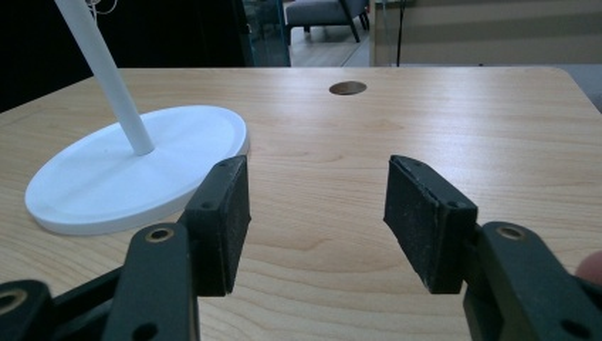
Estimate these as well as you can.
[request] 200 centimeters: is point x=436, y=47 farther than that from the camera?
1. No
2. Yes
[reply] 1
